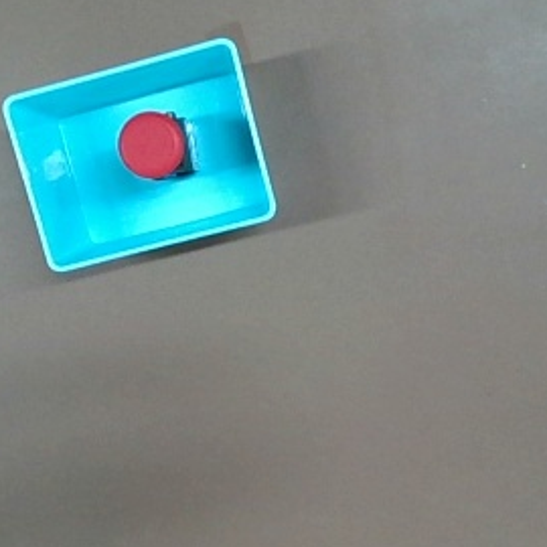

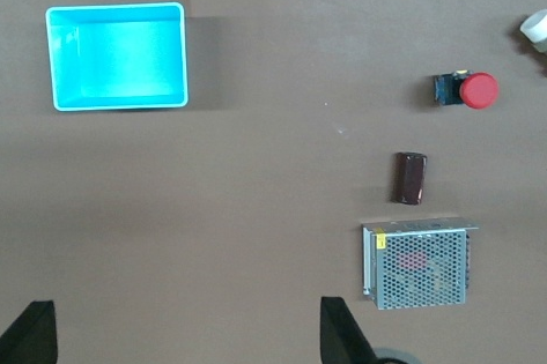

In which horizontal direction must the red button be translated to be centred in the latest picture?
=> left
